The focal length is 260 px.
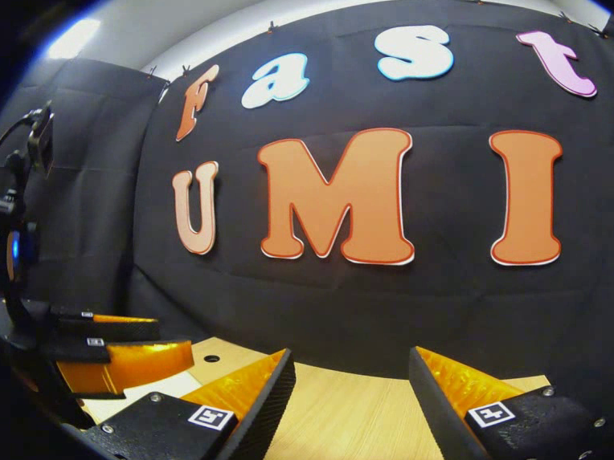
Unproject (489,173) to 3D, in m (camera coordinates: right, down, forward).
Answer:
(0.341, -0.128, 0.395)

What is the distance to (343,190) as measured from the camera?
0.533 m

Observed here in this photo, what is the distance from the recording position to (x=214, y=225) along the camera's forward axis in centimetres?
73.2

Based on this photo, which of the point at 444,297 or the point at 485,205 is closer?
the point at 485,205

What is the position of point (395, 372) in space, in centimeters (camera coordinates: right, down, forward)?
(21.5, 41.7, 54.5)

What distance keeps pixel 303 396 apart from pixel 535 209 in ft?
2.356

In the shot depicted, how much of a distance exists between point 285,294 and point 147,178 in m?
0.818

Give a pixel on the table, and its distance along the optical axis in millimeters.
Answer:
[345,432], 377 millimeters

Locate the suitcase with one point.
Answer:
[149,391]

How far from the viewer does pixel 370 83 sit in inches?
19.42

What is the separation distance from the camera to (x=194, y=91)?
0.804m

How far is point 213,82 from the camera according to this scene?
0.757 m

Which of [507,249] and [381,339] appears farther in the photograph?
[381,339]

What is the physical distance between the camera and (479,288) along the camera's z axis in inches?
16.78

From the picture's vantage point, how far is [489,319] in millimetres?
421

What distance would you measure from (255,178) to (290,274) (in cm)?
28.7

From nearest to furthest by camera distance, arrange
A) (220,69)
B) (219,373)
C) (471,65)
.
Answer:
(471,65) < (219,373) < (220,69)

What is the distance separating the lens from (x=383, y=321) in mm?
532

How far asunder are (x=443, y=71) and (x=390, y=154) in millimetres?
269
